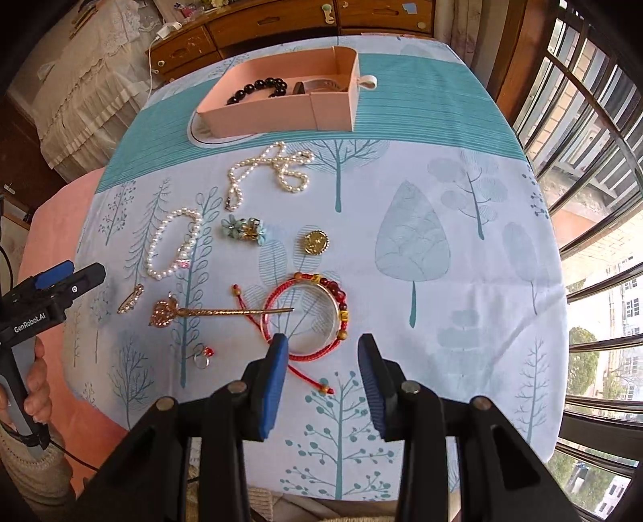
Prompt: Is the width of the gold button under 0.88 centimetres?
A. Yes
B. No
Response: B

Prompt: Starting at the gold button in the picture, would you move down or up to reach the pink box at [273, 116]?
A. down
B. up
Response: B

